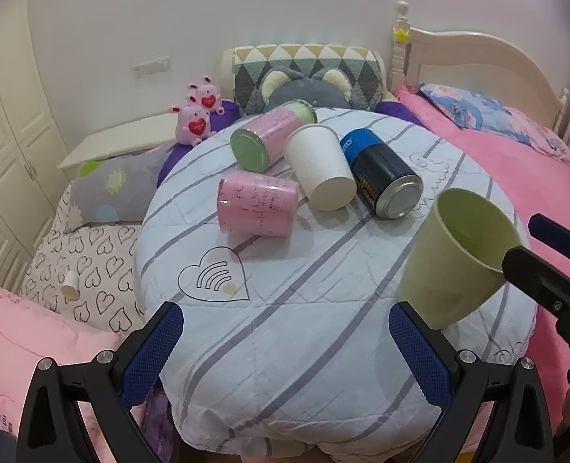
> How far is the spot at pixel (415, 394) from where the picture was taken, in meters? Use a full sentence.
The estimated depth of the spot at pixel (415, 394) from the camera is 0.141 m.
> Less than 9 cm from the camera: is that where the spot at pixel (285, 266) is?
no
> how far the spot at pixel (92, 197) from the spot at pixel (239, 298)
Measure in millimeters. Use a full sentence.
In the real scene, the spot at pixel (92, 197) and the spot at pixel (239, 298) are separated by 1048 mm, point to point.
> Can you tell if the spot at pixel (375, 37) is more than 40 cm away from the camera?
yes
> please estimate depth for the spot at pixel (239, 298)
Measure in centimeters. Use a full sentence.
The distance between the lens and the spot at pixel (239, 298) is 20.4 cm.
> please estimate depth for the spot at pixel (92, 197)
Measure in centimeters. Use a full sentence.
The spot at pixel (92, 197) has a depth from the camera of 84.5 cm.
